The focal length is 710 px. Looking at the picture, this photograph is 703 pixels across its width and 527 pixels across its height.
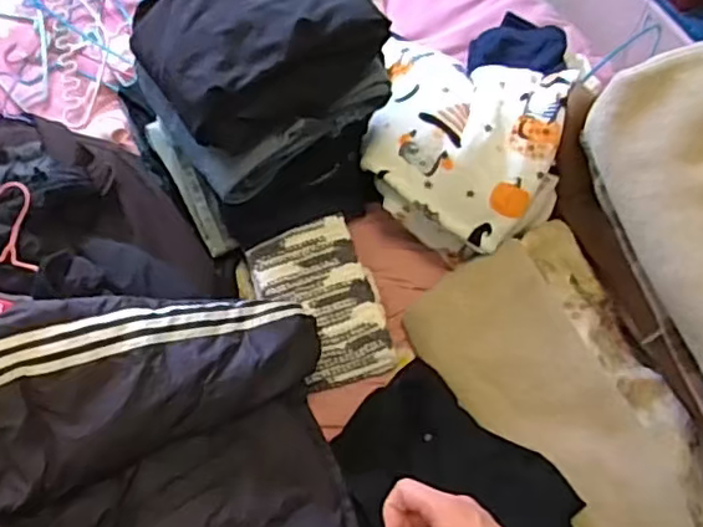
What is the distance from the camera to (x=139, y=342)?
0.807 meters

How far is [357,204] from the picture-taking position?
116.8 centimetres

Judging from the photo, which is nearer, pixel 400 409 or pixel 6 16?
pixel 400 409

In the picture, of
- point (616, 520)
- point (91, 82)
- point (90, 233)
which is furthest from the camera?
point (91, 82)

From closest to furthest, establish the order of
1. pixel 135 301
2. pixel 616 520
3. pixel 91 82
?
pixel 135 301 → pixel 616 520 → pixel 91 82

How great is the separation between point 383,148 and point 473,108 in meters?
0.141

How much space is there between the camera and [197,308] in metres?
0.881

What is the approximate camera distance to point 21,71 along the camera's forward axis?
1333mm

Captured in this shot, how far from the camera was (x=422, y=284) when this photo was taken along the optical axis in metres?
1.149

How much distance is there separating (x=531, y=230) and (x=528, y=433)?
31.2cm

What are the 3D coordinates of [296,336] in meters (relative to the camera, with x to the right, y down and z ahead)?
(-0.074, 0.098, 0.940)

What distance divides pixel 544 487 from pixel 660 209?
38.5 cm

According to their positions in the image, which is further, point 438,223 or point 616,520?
point 438,223

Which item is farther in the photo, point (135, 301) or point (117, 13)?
point (117, 13)

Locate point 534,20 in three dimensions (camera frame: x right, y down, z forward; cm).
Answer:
(35.5, -47.2, 143.0)

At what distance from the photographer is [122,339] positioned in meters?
0.800

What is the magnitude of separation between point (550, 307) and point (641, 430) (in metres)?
0.211

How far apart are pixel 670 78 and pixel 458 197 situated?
30.2 centimetres

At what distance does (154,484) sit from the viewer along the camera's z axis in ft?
2.688

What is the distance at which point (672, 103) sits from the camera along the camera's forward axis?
90.9 cm

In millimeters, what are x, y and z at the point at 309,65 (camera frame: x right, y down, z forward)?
(-53, -243, 888)

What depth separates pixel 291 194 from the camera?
3.641ft

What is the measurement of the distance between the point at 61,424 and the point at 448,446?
0.506m
